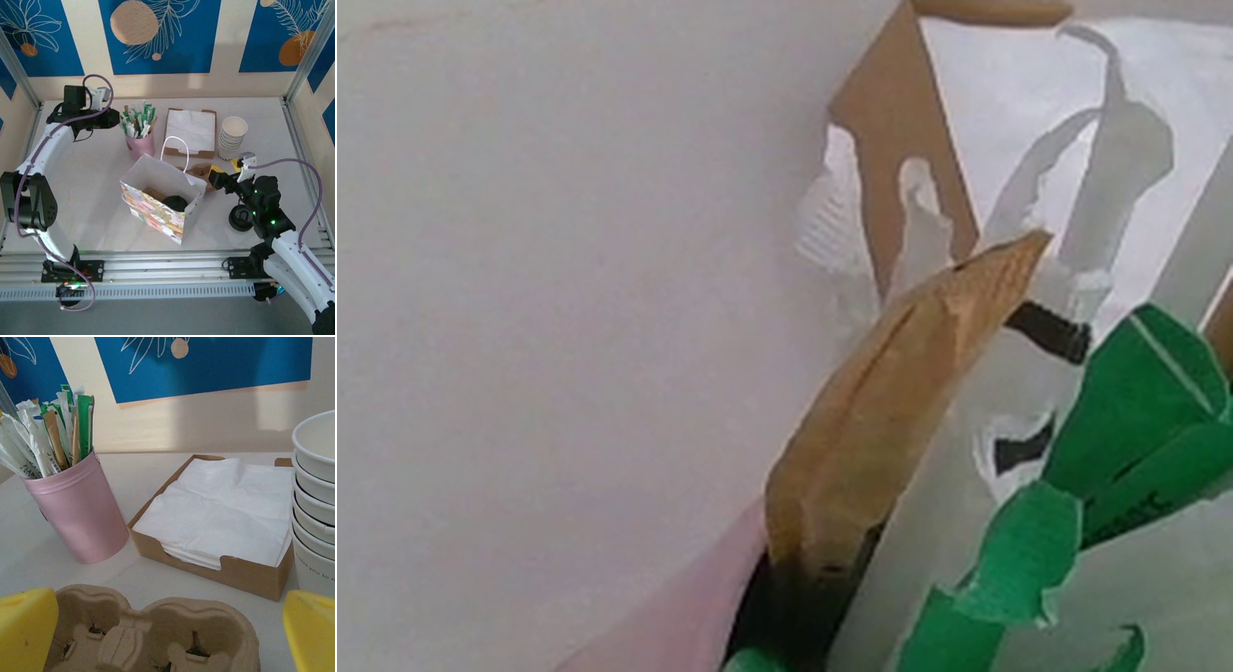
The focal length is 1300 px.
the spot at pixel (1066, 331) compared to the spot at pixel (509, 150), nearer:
the spot at pixel (1066, 331)
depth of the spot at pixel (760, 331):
0.362m
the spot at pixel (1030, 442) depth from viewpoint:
0.121m
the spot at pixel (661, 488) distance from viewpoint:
0.332m
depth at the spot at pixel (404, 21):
0.361m
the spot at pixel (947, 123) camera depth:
0.347m
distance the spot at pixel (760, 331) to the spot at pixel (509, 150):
0.082m
